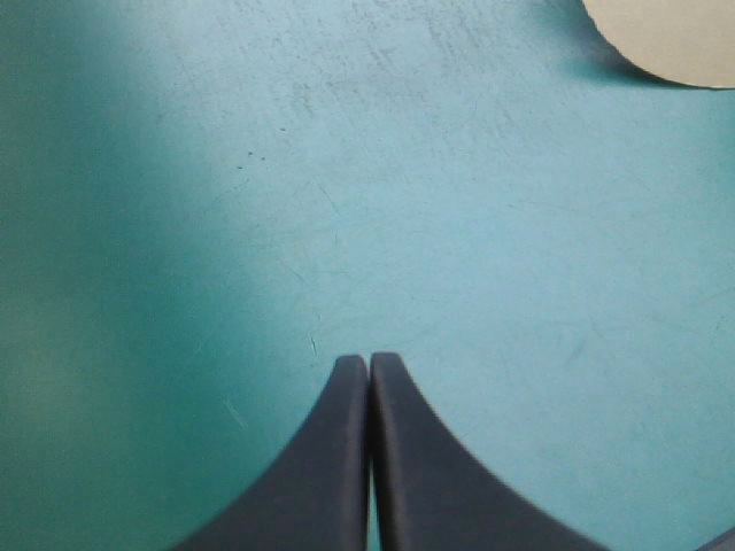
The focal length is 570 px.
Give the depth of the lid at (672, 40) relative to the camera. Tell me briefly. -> Around 41.4 cm.
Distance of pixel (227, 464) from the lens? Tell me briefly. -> Estimated at 29.4 cm.
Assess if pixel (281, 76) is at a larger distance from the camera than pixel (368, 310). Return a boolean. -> True
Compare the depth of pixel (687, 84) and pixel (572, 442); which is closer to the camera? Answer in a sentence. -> It looks like pixel (572, 442) is nearer.
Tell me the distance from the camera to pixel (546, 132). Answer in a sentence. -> It's roughly 39.7 cm from the lens.
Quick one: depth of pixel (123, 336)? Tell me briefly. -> 33.3 cm, roughly.
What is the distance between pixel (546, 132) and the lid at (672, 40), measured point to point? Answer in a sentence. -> It comes to 12.0 cm.
